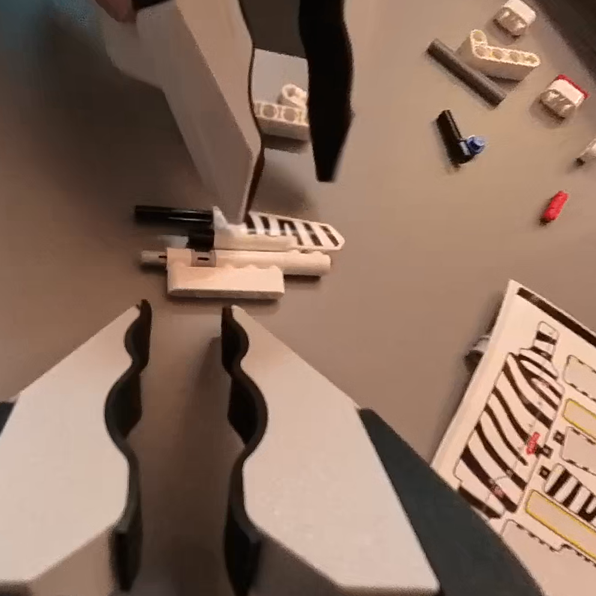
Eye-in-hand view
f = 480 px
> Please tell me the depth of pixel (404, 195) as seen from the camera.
8.2 in.
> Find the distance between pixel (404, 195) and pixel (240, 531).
6.4 in.
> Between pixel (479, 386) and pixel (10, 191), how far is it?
6.8 in.
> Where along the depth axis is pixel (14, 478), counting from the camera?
2.6 in.
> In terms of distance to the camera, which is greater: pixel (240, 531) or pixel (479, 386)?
Pixel (479, 386).
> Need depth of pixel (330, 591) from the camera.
2.4 in.
